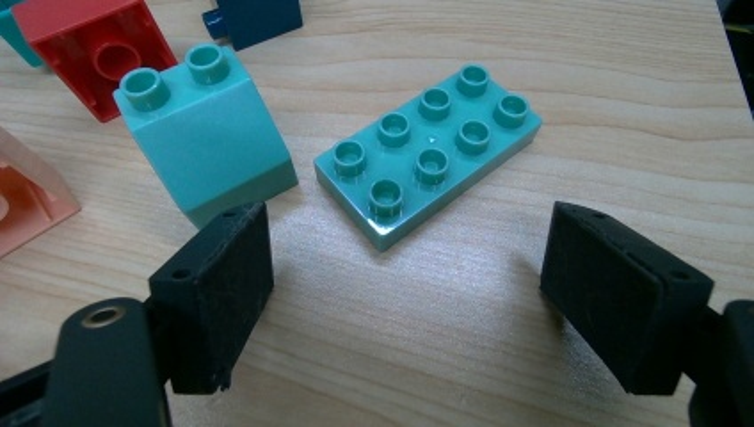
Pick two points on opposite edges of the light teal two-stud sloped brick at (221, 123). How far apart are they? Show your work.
Real size ≈ 3.1 cm
Opposite edges: (149, 160), (264, 102)
Size in the image = √((264 - 149)² + (160 - 102)²) = 129 px
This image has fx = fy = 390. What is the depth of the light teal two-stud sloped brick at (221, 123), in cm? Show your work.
Depth = focal length · real size / size in the image = 390 · 3.1 / 129 = 9.4 cm
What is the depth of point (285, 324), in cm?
9.7
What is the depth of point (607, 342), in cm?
7.0
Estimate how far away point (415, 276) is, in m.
0.103
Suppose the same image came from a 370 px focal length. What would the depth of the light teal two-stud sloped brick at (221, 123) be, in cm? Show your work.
Depth = focal length · real size / size in the image = 370 · 3.1 / 129 = 8.9 cm
